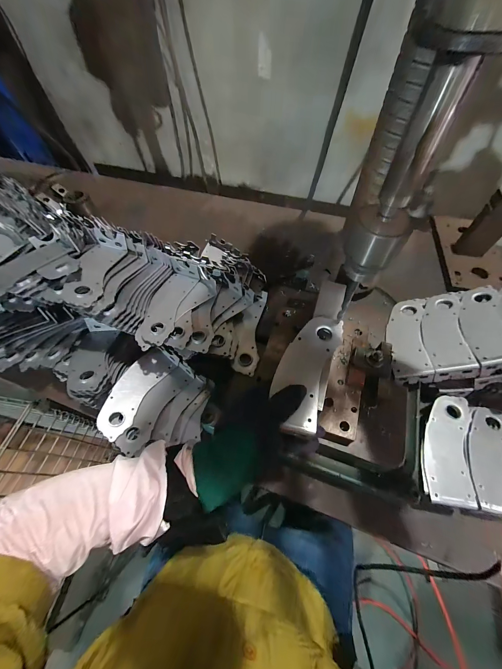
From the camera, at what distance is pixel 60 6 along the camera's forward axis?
912 millimetres

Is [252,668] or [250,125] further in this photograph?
[250,125]

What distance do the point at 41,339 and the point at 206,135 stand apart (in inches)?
43.08

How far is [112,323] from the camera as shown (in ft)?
1.323

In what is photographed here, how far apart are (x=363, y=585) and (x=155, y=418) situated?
1.100 meters

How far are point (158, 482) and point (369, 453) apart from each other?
0.319m

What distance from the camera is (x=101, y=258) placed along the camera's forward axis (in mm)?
459

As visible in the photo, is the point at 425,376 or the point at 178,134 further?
the point at 178,134

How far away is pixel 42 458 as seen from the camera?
27.02 inches

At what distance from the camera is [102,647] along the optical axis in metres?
0.210

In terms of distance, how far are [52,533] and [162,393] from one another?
26.6 cm

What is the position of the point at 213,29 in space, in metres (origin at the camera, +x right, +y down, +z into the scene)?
(-0.124, -1.010, 0.821)

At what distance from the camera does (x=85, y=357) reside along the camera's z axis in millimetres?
438

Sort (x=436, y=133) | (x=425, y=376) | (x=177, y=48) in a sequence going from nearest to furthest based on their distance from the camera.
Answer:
(x=436, y=133), (x=425, y=376), (x=177, y=48)

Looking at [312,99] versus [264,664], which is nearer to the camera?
[264,664]

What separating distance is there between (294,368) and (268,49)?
1112 mm

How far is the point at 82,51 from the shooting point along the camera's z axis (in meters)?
1.021

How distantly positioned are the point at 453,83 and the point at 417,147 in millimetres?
32

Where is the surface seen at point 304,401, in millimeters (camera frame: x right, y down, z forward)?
(67, 83, 307)

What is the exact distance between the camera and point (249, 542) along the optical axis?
0.409m

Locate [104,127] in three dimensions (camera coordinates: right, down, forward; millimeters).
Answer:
(-737, -1045, 1251)

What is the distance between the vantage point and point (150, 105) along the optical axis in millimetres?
1079

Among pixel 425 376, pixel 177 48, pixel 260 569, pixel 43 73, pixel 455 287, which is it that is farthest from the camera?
pixel 43 73
